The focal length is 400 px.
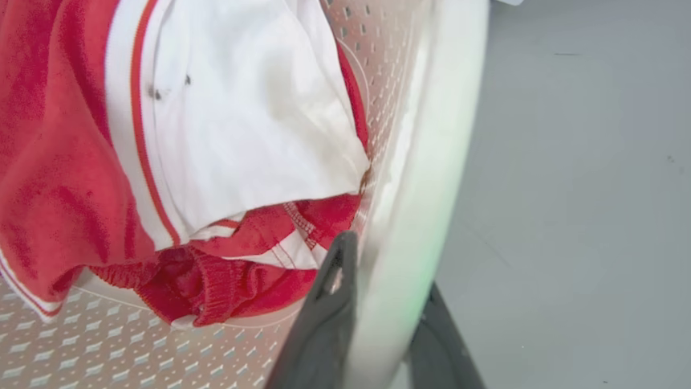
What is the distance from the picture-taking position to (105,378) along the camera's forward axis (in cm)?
19.7

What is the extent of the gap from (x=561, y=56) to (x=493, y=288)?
8.35 inches

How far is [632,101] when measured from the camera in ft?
1.078

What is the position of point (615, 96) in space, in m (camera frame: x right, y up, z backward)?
(0.233, 0.085, -0.331)

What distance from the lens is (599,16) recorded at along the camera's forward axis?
1.136 ft

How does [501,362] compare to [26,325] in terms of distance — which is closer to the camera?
[26,325]

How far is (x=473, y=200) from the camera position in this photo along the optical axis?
1.064 ft

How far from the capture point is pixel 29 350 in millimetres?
198

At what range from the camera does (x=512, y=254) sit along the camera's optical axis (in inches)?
12.22

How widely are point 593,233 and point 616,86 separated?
0.433 ft

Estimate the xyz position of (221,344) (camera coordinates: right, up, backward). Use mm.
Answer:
(-70, -85, -220)

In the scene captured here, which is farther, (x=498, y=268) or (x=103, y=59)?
(x=498, y=268)

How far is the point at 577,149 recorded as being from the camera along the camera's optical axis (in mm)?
324

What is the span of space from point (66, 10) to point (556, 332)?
0.359m

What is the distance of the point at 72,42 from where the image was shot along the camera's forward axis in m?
0.172

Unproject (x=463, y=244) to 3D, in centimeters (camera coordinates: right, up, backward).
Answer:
(9.6, -4.1, -31.4)

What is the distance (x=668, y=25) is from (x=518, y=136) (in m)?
0.176

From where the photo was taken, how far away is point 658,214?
307 millimetres

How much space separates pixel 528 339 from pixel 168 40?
0.306 m

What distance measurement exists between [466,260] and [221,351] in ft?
0.636
